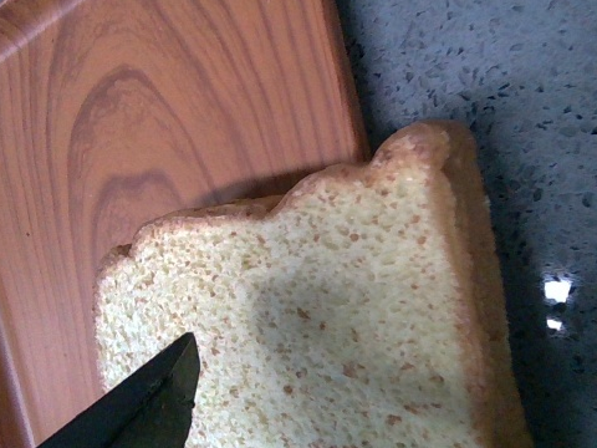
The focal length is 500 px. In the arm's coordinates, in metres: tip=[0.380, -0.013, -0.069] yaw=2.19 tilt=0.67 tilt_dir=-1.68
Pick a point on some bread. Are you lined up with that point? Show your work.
Bread: at (341, 303)
Going straight down, the gripper lands at: (390, 346)
Offset right in the picture ≈ -0.009 m
Offset up in the picture ≈ 0.008 m
Picture right, in the arm's axes = (cos(yaw), sin(yaw)) = (cos(2.19), sin(2.19)) = (-0.580, 0.814)
Picture up, in the arm's axes = (-sin(yaw), cos(yaw)) = (-0.814, -0.580)
Move = offset right · picture right + offset up · picture up = -0.009 · (-0.580, 0.814) + 0.008 · (-0.814, -0.580) = (-0.001, -0.012) m
New position = tip + move = (0.380, -0.013) + (-0.001, -0.012) = (0.379, -0.025) m
Distance to move = √((-0.001)² + (-0.012)²) = 0.012 m
Lined up (within 0.02 m)? 0.012 < 0.02, so yes
